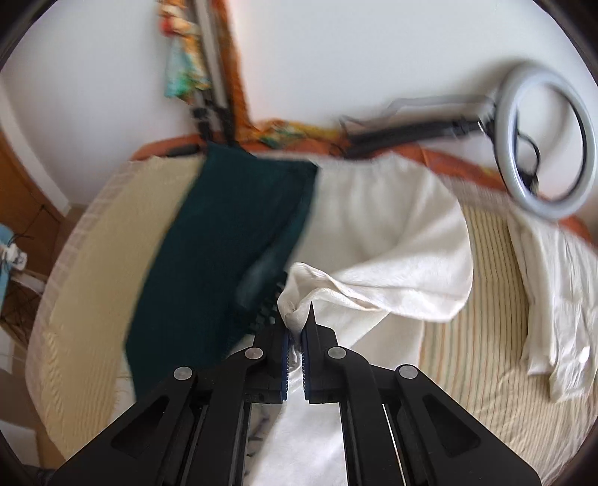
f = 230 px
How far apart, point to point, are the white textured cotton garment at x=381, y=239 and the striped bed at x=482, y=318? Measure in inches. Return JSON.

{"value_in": 5}

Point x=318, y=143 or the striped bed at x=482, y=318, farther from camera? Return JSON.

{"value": "point x=318, y=143"}

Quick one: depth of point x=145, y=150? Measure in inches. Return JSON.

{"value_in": 16}

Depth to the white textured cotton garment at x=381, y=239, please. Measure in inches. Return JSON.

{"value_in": 8}

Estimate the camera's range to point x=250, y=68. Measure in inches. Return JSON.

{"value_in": 10}

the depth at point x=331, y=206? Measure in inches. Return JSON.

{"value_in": 9}

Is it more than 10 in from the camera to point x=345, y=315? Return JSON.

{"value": false}

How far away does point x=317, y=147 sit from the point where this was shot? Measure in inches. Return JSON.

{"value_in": 12}

